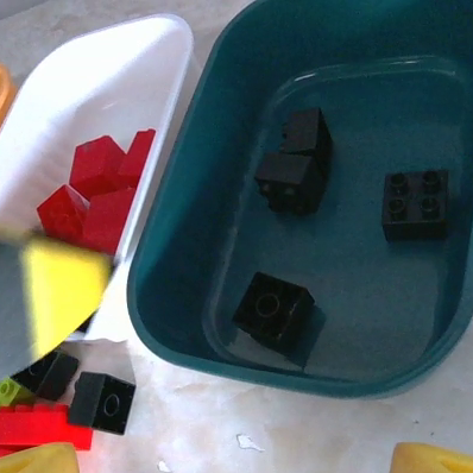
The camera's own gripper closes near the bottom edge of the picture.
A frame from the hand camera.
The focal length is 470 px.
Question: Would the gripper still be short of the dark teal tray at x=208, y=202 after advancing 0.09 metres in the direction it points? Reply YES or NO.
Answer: YES.

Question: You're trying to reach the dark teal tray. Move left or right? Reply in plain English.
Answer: Measured against the claw, the dark teal tray lies left.

